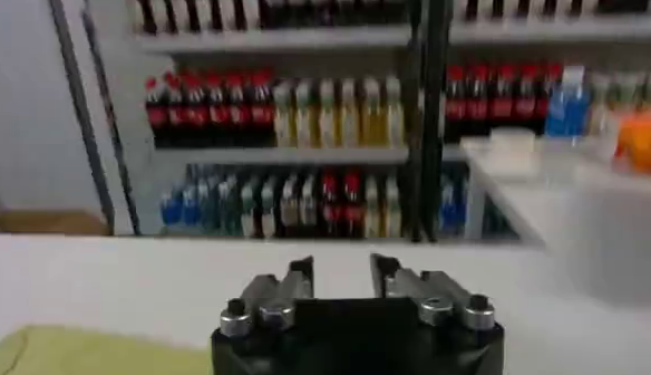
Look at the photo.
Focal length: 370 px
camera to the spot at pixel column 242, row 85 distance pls About 43.5 inches from the camera.
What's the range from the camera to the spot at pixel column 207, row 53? It's 44.4 inches away.
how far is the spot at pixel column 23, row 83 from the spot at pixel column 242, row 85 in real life Around 57.1 inches.
